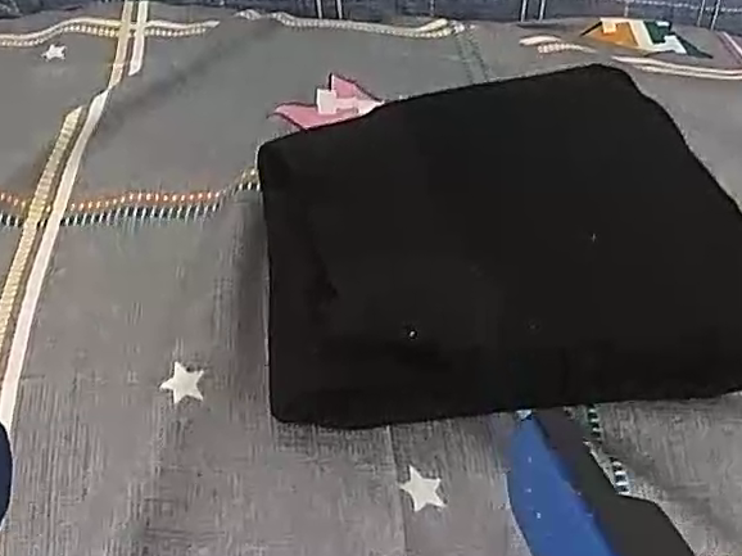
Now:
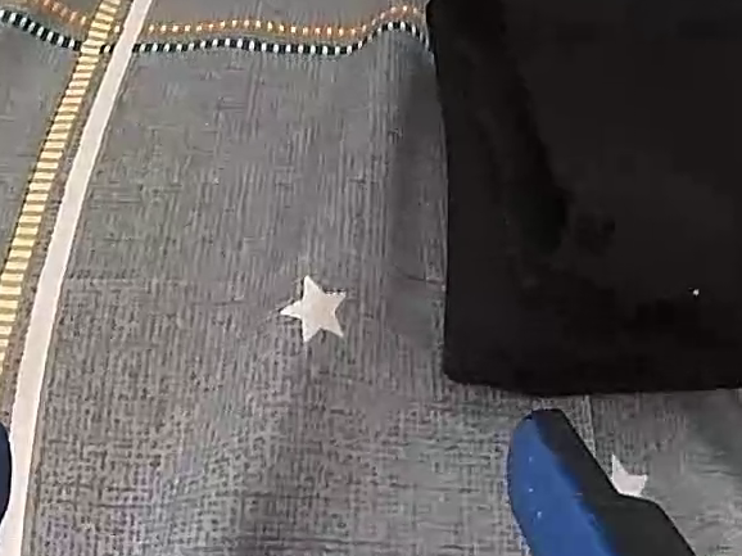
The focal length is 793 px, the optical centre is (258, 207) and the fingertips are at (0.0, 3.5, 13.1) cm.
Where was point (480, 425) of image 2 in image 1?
[307, 452]
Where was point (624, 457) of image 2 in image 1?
[420, 467]
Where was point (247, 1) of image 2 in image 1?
[141, 179]
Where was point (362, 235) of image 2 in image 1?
[217, 332]
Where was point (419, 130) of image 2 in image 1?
[257, 257]
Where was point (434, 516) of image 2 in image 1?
[275, 513]
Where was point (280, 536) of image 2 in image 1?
[167, 529]
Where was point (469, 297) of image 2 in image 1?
[284, 366]
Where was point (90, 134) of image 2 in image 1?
[33, 283]
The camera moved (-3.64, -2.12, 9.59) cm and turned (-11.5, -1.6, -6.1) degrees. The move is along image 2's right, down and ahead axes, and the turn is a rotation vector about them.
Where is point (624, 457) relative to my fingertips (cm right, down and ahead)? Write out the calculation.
Same point in image 1: (420, 467)
Lens distortion: too large to triangulate
Depth by eye: about 18.0 cm
Right of the camera: about 9.4 cm
Down from the camera: about 6.4 cm
Offset = (right, down, depth) - fingertips = (9.4, 6.4, 18.0) - (0.0, 3.5, 13.1) = (9.4, 2.9, 4.9) cm
If I closed now, would that point be between the fingertips? no
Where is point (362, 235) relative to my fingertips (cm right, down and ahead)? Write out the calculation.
Same point in image 1: (217, 332)
Lens distortion: small
With the camera's turn undone = (217, 332) rotated by (11.5, 1.6, 6.1) degrees = (235, 168)
Shift in x = 235 - 362 = -127 px
Pixels from centre = 235 - 258 = -23 px
Depth = (focal length * move right - pixels from centre * move ahead) / shift = (793 * (-3.64) - (-23) * 9.59) / (-127) = (-2886.52 - (-220.57)) / (-127) = -2665.95 / (-127) = 21.0 cm
Right of the camera = (x - centre x) * depth / focal length = (362 - 258) * 21.0 / 793 = 2.8 cm
Down from the camera = (y - centre y) * depth / focal length = (235 - 207) * 21.0 / 793 = 0.7 cm
Offset = (right, down, depth) - fingertips = (2.8, 0.7, 21.0) - (0.0, 3.5, 13.1) = (2.8, -2.8, 7.9) cm
If I closed now, would that point be between the fingertips? no
